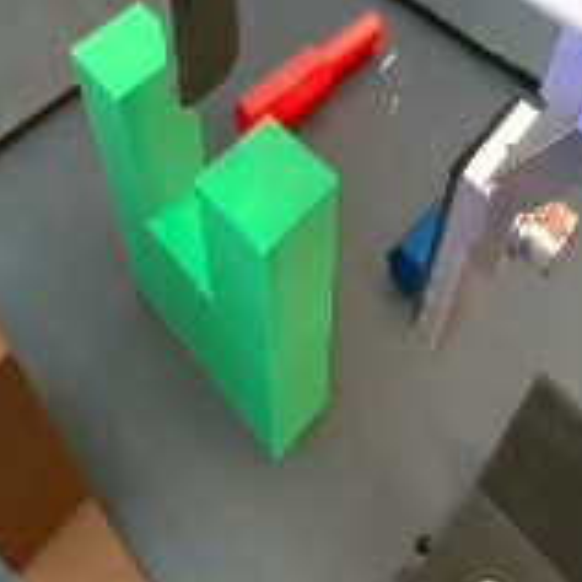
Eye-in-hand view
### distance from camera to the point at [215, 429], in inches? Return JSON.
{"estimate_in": 9.5}

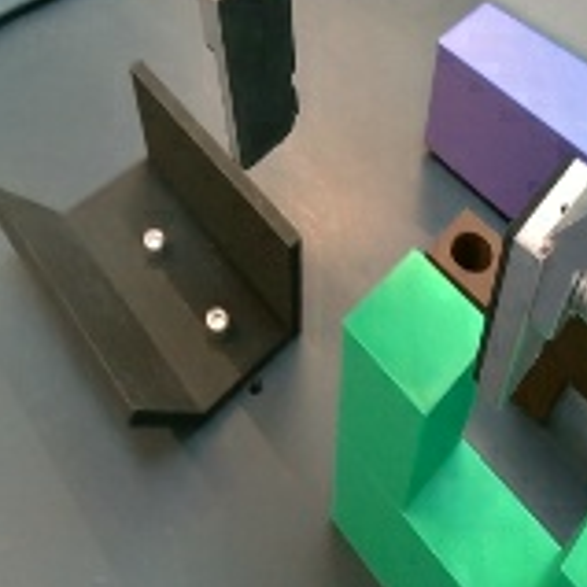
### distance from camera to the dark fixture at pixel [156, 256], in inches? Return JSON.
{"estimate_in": 11.4}

